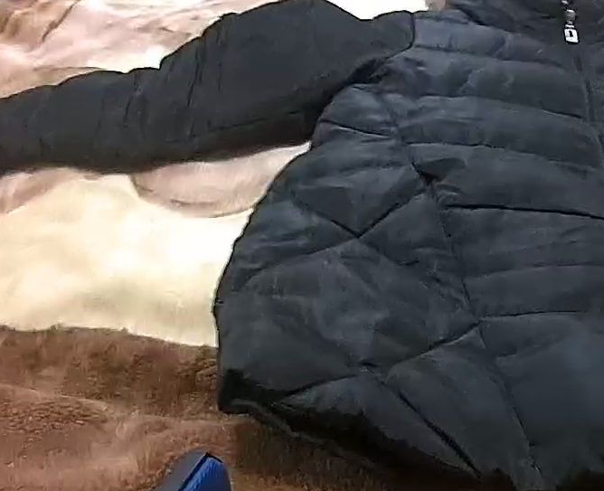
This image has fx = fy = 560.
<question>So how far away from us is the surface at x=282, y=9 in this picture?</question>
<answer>It's about 21 in away.</answer>
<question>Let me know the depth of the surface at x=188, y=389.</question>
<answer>I'd say 12 in.</answer>
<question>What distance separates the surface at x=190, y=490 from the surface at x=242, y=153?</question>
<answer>Around 16 in, point to point.</answer>
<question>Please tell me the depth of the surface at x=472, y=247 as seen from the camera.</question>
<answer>Depth: 12 in.</answer>
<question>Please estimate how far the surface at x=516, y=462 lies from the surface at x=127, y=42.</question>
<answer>Best guess: 26 in.</answer>
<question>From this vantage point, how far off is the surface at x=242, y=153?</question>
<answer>Its depth is about 19 in.</answer>
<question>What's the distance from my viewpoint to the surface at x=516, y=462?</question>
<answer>9 in from the camera.</answer>
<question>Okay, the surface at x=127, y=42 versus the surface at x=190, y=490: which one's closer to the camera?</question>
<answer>The surface at x=190, y=490, it seems.</answer>
